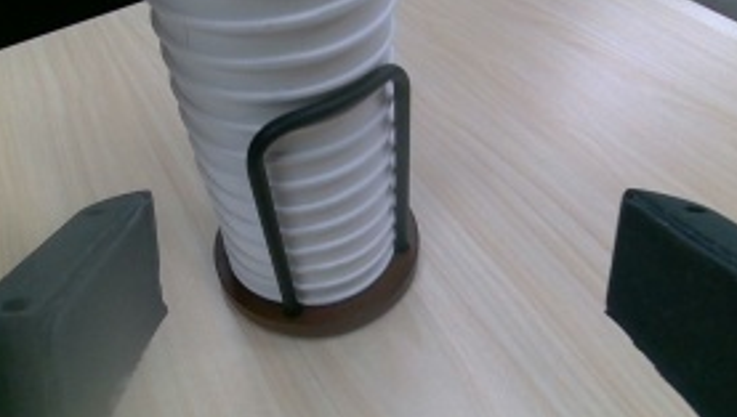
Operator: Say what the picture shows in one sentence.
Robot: The picture shows a white ridged stack in a dark holder on a pale tabletop, with gripper jaws on either side.
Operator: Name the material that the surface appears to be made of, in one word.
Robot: Wood
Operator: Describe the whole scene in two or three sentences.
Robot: A stack of white, ridged cups or lids stands in a holder with a round dark-brown base and a dark bent-rod frame. It rests on a light wood-grain surface. The two dark jaws of a gripper reach in from the left and right edges.
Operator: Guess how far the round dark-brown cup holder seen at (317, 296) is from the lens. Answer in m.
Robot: 0.270 m
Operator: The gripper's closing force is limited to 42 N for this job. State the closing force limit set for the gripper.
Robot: 42 N
